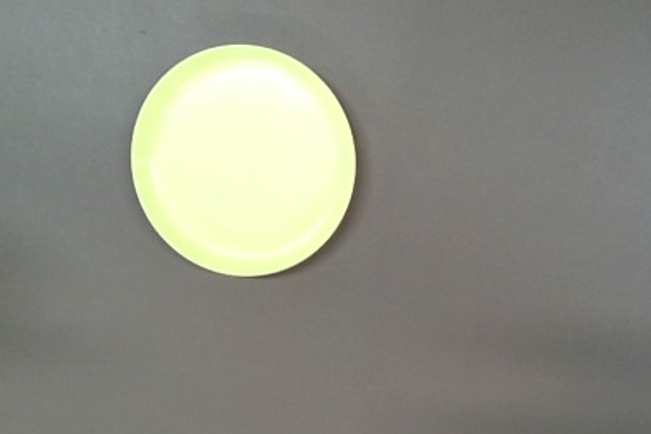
Is the yellow plate more than 40 cm wide, edge to edge?
A: No
B: Yes
Answer: A: No
From where this photo was taken, how far away is the yellow plate?
A: 34.1 cm
B: 52.2 cm
Answer: B: 52.2 cm
